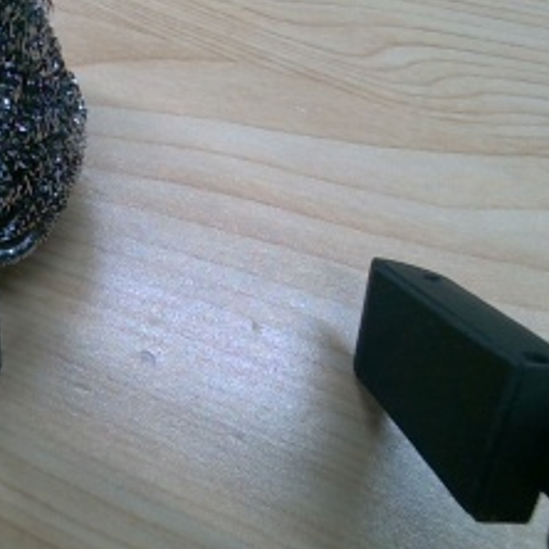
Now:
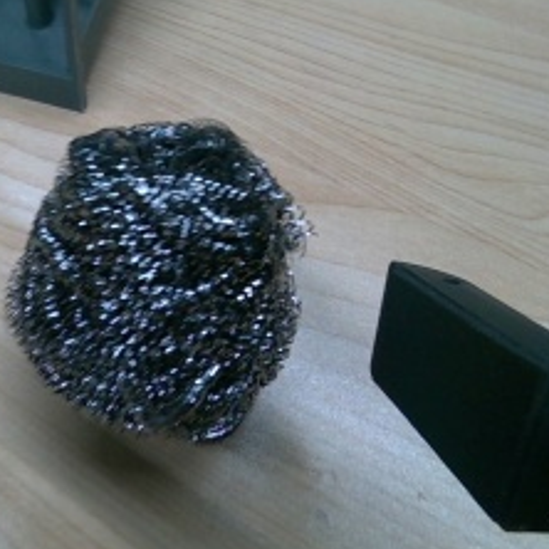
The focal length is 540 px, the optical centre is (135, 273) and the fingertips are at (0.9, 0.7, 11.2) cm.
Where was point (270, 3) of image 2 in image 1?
out of view
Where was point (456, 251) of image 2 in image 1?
[289, 91]
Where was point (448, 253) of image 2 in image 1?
[281, 93]
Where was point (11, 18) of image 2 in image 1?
out of view
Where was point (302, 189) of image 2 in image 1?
[129, 48]
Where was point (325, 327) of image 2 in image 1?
[150, 173]
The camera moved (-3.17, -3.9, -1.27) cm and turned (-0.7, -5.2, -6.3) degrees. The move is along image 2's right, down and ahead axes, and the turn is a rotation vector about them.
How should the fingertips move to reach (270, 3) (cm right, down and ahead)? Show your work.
In image 1: out of view, so can't triangulate
Estimated depth ~ 19.9 cm
Right of the camera ~ 5.0 cm
Down from the camera ~ -10.1 cm
From the fingertips = (right, down, depth) - fingertips = (5.0, -10.1, 19.9) - (0.9, 0.7, 11.2) = (4.1, -10.8, 8.7) cm
Would the fingertips close on that exact spot? no
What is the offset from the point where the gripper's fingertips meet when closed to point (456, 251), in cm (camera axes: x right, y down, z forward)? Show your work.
In image 1: (289, 91)
Lens distortion: small
With the camera's turn undone = (289, 91) rotated by (0.7, 5.2, 6.3) degrees = (365, 99)
Disparity in y = 99 - 251 = -152 px
Pixels from centre = 99 - 273 = -174 px
Depth = (focal length * move down - pixels from centre * move ahead) / disparity = (540 * (-3.9) - (-174) * (-1.27)) / (-152) = (-2106 - 220.98) / (-152) = -2326.98 / (-152) = 15.3 cm
Right of the camera = (x - centre x) * depth / focal length = (456 - 135) * 15.3 / 540 = 9.1 cm
Down from the camera = (y - centre y) * depth / focal length = (251 - 273) * 15.3 / 540 = -0.6 cm
From the fingertips = (right, down, depth) - fingertips = (9.1, -0.6, 15.3) - (0.9, 0.7, 11.2) = (8.2, -1.3, 4.1) cm
Would the fingertips close on that exact spot? no
